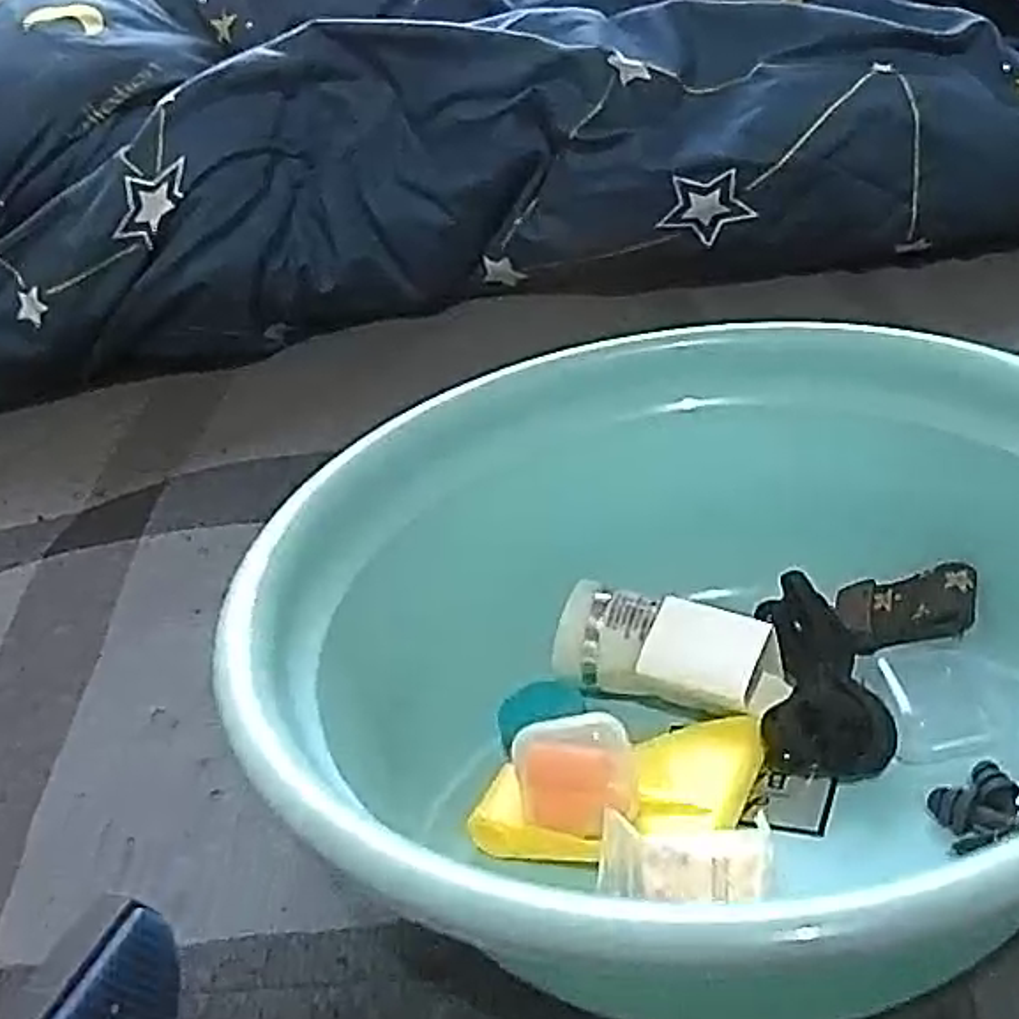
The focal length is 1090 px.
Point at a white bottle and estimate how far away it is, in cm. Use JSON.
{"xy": [666, 649], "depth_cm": 34.5}
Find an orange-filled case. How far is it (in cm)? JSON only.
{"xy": [574, 769], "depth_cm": 30.2}
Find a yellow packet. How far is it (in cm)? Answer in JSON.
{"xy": [694, 769], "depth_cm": 32.0}
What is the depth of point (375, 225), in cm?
62.9
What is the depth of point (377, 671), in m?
0.321
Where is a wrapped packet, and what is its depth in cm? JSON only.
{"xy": [694, 871], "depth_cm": 26.8}
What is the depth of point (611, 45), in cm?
59.0
